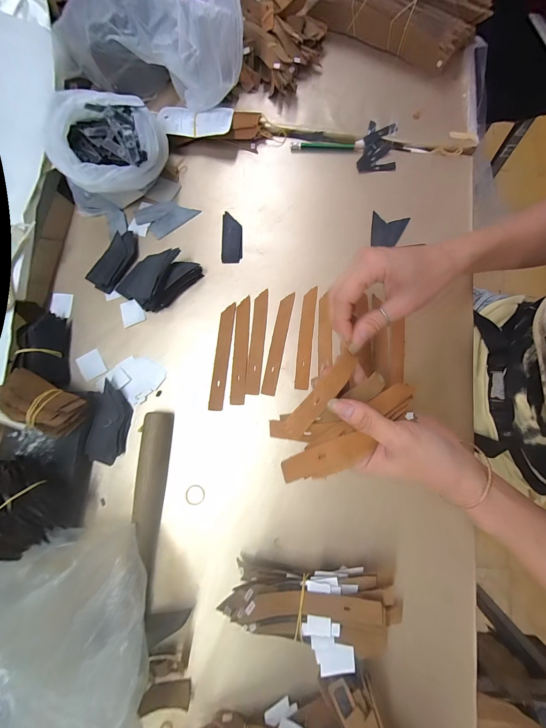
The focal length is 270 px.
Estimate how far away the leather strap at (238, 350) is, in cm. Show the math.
Edges: (244, 298), (236, 405)
Physical span ≈ 12.7 cm
Apparent span = sqrt((244 - 236)^2 + (405 - 298)^2) = 107 px
Depth = focal length * physical span / apparent span = 270 * 12.7 / 107 = 32.0 cm
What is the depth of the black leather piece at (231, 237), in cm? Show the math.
Edges: (228, 212), (228, 264)
Physical span ≈ 6.7 cm
Apparent span = 264 - 212 = 52 px
Depth = focal length * physical span / apparent span = 270 * 6.7 / 52 = 34.8 cm
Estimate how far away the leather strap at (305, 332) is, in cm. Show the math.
Edges: (310, 289), (301, 389)
Physical span ≈ 12.1 cm
Apparent span = sqrt((310 - 301)^2 + (389 - 289)^2) = 100 px
Depth = focal length * physical span / apparent span = 270 * 12.1 / 100 = 32.7 cm
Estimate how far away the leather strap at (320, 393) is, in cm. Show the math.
Edges: (354, 355), (286, 438)
Physical span ≈ 8.3 cm
Apparent span = sqrt((354 - 286)^2 + (438 - 355)^2) = 107 px
Depth = focal length * physical span / apparent span = 270 * 8.3 / 107 = 20.9 cm
